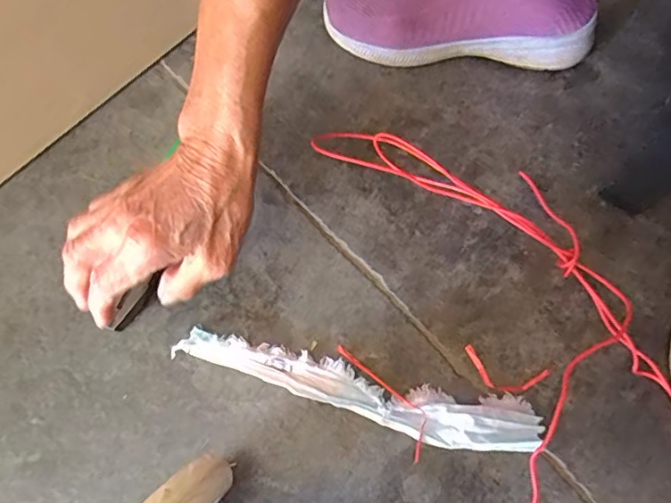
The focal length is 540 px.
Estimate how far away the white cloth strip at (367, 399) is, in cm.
40.5
